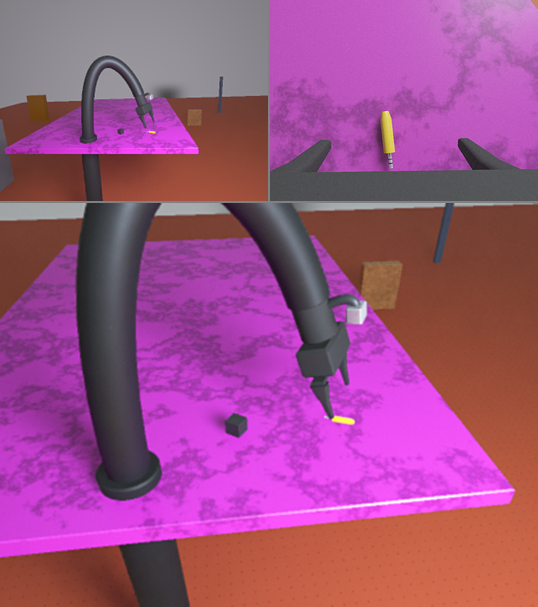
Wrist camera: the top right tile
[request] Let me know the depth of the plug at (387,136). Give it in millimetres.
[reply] approximately 183 millimetres
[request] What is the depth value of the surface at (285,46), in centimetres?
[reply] approximately 20.6 centimetres
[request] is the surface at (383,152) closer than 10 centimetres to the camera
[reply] no
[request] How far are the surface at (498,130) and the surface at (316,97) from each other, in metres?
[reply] approximately 0.170 metres
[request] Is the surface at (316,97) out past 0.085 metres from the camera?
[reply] yes
